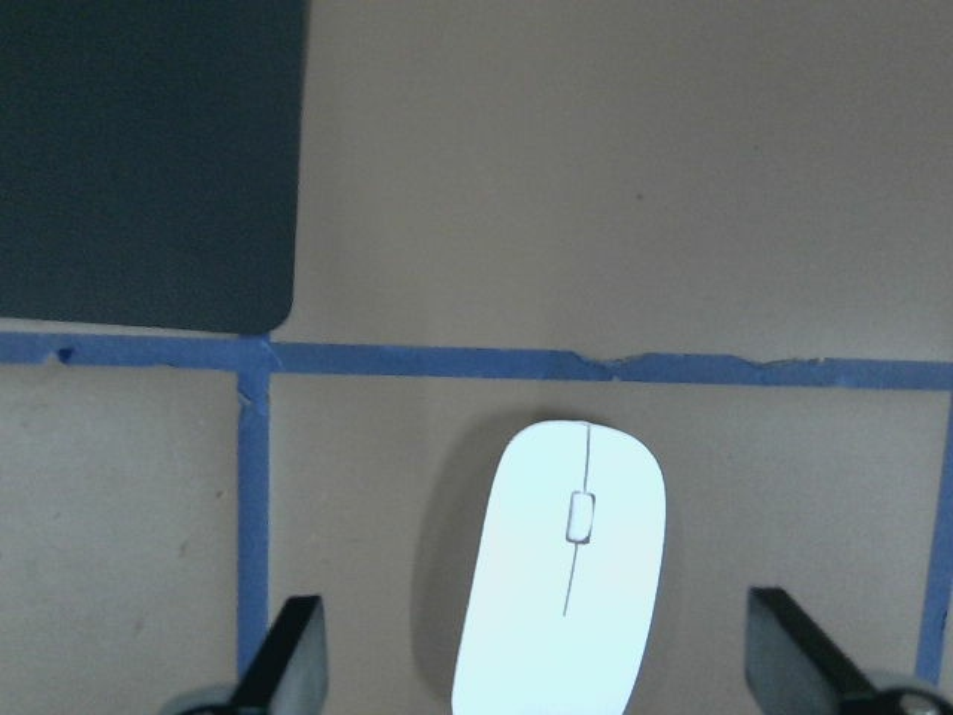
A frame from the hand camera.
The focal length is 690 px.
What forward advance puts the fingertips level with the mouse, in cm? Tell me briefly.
Roughly 5.0 centimeters ahead of the tips.

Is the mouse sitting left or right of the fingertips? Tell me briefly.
Hmm, right.

